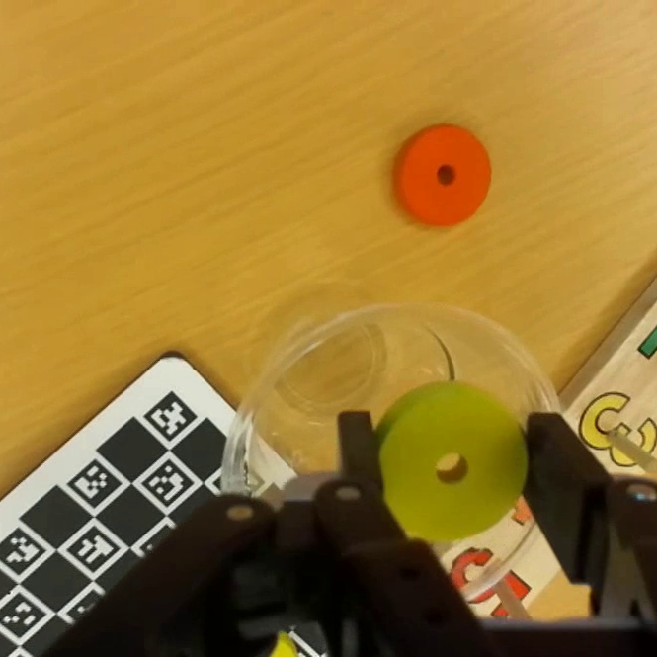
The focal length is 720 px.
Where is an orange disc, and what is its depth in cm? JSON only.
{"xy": [443, 175], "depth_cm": 27.8}
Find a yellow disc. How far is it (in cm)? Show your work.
Position in the image: (451, 504)
Edge pixels: (443, 382), (463, 538)
Size in the image = √((463 − 443)² + (538 − 382)²) = 157 px
Real size ≈ 3.7 cm
Depth = focal length × real size ÷ size in the image = 720 × 3.7 ÷ 157 = 17.0 cm
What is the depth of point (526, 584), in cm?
33.3
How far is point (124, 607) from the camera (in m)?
0.096
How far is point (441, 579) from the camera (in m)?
0.096
